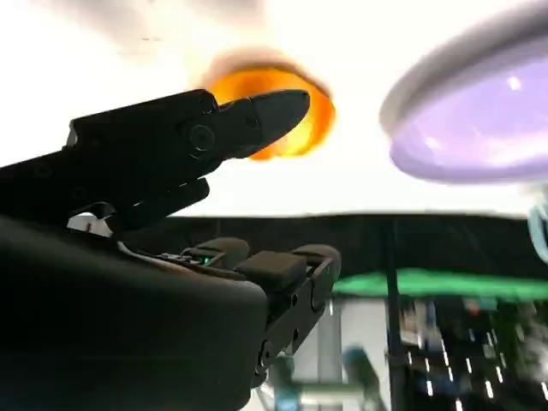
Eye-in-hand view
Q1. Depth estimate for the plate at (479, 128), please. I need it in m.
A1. ~0.256 metres.

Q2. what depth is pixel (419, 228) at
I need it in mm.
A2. ~808 millimetres.

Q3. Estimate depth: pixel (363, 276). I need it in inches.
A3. ~31.0 inches.

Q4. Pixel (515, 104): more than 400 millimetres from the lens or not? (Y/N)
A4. N.

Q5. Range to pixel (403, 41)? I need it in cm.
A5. ~17.8 centimetres.

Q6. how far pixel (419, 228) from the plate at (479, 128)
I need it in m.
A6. ~0.595 metres.

